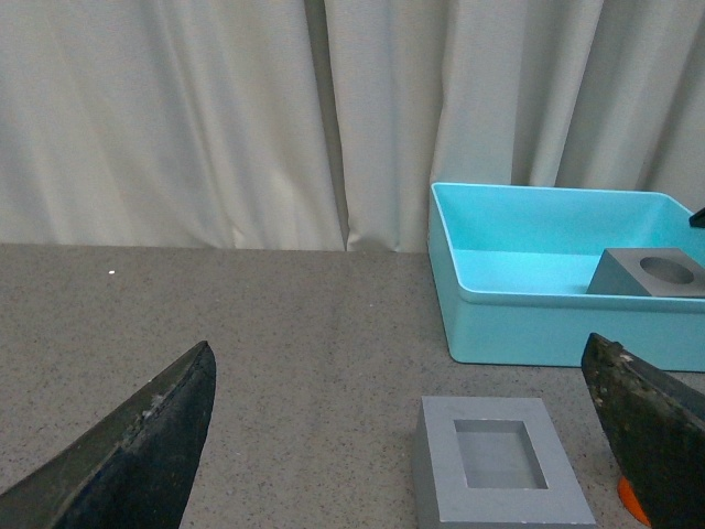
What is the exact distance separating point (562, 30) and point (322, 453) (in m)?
0.512

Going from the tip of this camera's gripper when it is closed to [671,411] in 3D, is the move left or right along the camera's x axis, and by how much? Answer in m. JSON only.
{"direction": "right", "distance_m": 0.044}

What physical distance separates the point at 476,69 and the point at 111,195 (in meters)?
0.490

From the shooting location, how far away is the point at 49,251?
0.613 meters

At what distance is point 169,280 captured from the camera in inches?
22.26

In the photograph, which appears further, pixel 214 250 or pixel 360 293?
pixel 214 250

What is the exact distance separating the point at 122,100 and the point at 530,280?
559 millimetres

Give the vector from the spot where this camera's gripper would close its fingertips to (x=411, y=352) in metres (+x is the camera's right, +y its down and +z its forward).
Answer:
(0.053, 0.068, 0.369)

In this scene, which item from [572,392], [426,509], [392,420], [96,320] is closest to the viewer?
[426,509]

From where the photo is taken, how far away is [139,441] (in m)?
0.069

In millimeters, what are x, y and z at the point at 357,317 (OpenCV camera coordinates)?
(6, 54, 516)

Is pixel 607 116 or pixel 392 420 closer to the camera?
pixel 392 420

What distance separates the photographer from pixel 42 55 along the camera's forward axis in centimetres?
49.4

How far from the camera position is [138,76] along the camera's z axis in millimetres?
509

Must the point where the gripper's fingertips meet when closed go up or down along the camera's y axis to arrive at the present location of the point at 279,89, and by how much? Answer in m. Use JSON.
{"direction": "up", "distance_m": 0.229}

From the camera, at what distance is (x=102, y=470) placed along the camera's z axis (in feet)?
0.205

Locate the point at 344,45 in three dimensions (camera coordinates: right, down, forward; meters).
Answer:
(-0.009, -0.243, 0.472)

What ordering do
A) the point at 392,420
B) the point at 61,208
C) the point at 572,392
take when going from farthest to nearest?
the point at 61,208, the point at 572,392, the point at 392,420

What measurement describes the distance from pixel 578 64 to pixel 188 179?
19.52 inches

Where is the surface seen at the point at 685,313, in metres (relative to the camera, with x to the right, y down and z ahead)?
(0.306, 0.039, 0.400)

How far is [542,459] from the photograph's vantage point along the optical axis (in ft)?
0.930

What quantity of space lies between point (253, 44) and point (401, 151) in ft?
0.701

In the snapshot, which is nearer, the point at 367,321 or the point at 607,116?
the point at 367,321

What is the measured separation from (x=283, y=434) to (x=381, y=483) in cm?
9.3

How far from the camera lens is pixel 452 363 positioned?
0.458m

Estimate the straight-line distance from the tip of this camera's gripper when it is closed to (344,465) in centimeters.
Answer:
29.3

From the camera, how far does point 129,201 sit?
59.2 cm
